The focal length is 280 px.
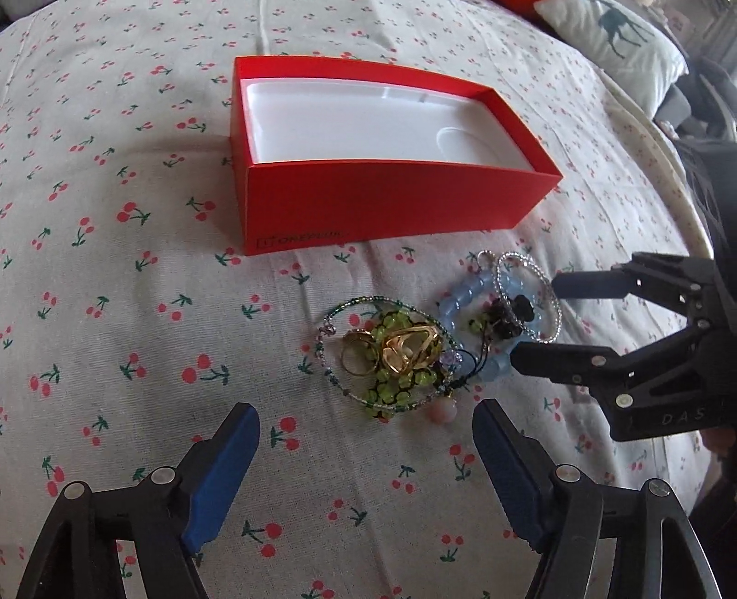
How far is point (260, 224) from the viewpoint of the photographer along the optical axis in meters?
0.14

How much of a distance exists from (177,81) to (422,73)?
0.579 feet

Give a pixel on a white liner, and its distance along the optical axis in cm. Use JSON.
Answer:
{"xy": [364, 125], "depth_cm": 16.4}

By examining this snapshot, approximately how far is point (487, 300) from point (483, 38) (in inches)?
16.74

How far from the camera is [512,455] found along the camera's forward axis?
79 mm

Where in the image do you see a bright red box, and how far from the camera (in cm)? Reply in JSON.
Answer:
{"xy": [387, 203], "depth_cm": 15.4}

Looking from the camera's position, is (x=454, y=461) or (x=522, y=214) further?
(x=522, y=214)

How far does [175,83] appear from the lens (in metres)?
0.18

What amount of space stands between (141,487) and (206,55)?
0.974 ft

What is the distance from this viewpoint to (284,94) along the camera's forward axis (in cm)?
15.2

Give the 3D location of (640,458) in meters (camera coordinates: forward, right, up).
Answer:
(0.163, 0.191, -0.104)

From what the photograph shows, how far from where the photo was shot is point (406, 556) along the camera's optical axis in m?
0.11

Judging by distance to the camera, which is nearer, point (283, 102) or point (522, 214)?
point (283, 102)

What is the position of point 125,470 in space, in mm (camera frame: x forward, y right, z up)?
(99, -98, -64)

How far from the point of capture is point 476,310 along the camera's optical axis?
181 mm

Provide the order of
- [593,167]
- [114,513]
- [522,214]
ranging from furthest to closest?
[593,167] > [522,214] > [114,513]

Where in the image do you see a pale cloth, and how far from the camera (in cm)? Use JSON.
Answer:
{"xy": [115, 277], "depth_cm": 12.2}

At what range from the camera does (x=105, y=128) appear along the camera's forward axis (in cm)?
14.8

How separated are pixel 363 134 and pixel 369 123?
1.2cm

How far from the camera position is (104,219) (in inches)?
5.06
